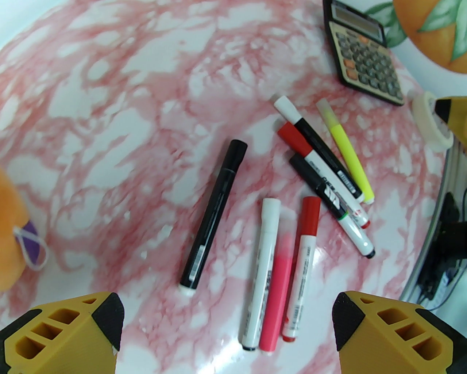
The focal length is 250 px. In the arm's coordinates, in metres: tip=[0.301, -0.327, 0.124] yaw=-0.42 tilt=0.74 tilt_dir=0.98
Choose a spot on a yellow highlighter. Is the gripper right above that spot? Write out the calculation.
Yellow highlighter: at (347, 153)
Going straight down, the gripper lands at: (194, 277)
Error right in the image ≈ 0.166 m
Error up in the image ≈ 0.121 m
Image right, in the arm's axes = (cos(yaw), sin(yaw)) = (cos(-0.42), sin(-0.42)) = (0.913, -0.408)
Image up, in the arm's axes = (-sin(yaw), cos(yaw)) = (0.408, 0.913)
Move = error right * image right + error up * image up = 0.166 * (0.913, -0.408) + 0.121 * (0.408, 0.913) = (0.201, 0.043) m
New position = tip + move = (0.301, -0.327) + (0.201, 0.043) = (0.502, -0.284) m
Distance to move = sqrt(0.201^2 + 0.043^2) = 0.206 m
Lined up (within 0.02 m)? 0.206 >= 0.02, so no
